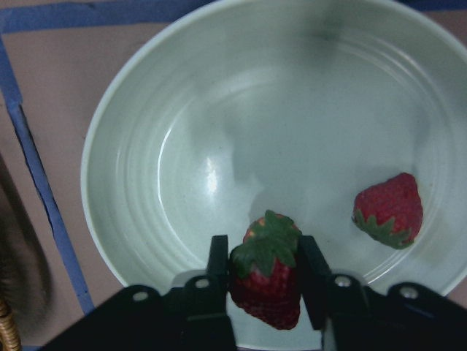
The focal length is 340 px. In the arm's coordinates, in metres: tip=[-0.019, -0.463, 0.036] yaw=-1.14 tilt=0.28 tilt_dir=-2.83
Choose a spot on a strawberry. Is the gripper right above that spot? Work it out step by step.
Strawberry: at (388, 210)
Going straight down, the gripper lands at: (264, 257)
Error right in the image: about 0.056 m
Error up in the image: about 0.021 m
Image right, in the arm's axes = (cos(yaw), sin(yaw)) = (cos(-1.14), sin(-1.14)) = (0.418, -0.909)
Image up, in the arm's axes = (-sin(yaw), cos(yaw)) = (0.909, 0.418)
Move = error right * image right + error up * image up = 0.056 * (0.418, -0.909) + 0.021 * (0.909, 0.418) = (0.042, -0.042) m
New position = tip + move = (-0.019, -0.463) + (0.042, -0.042) = (0.023, -0.505) m
Length of the move = sqrt(0.042^2 + (-0.042)^2) = 0.059 m
Lined up (within 0.02 m)? 0.059 >= 0.02, so no
